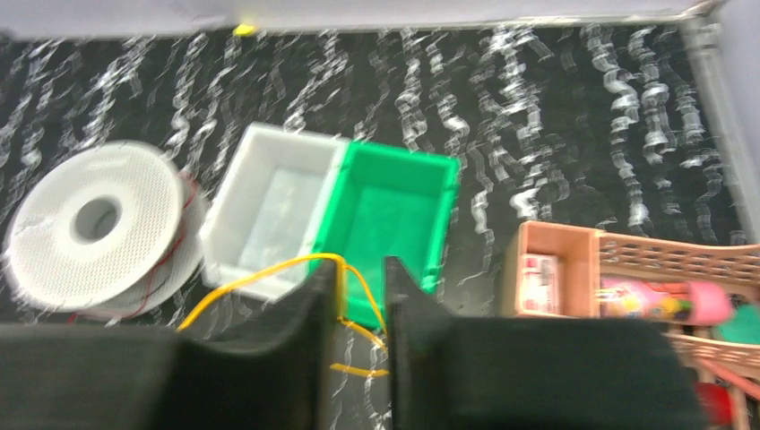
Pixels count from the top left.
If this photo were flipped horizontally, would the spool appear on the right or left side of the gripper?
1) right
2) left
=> 1
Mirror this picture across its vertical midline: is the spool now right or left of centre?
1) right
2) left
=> 1
